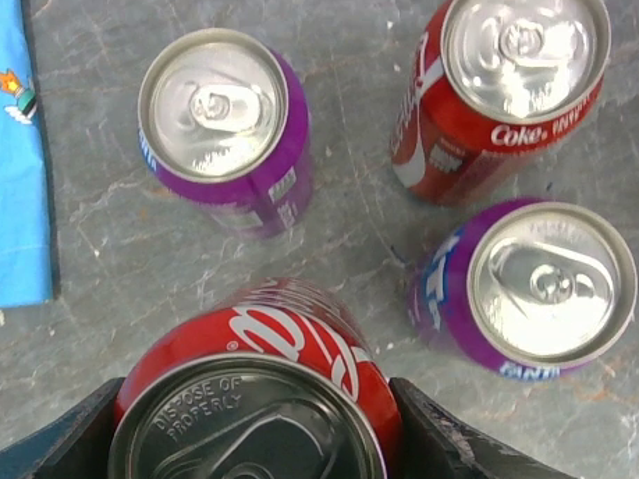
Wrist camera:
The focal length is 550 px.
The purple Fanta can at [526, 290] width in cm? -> 6.6
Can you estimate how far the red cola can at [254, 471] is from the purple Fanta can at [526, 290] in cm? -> 12.3
